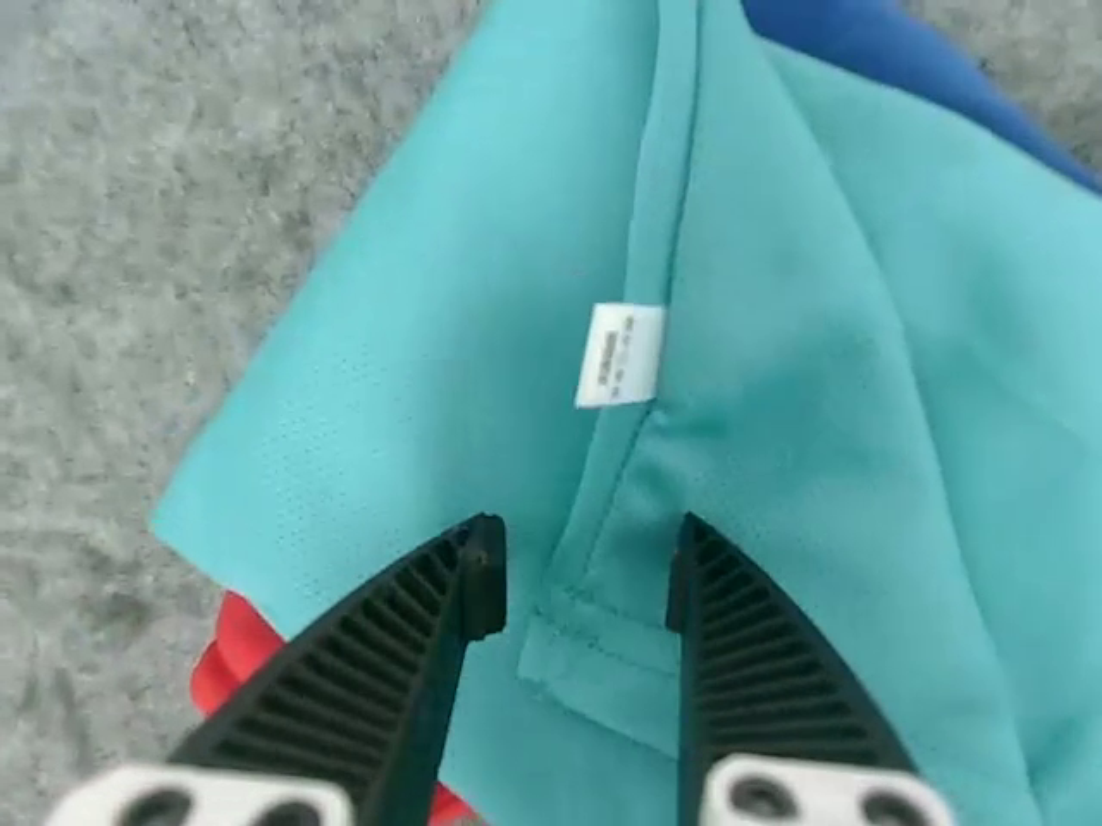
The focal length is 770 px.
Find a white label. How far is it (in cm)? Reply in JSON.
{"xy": [622, 360], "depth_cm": 13.8}
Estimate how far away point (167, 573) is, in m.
0.184
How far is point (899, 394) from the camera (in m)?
0.129
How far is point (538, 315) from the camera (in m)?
0.139
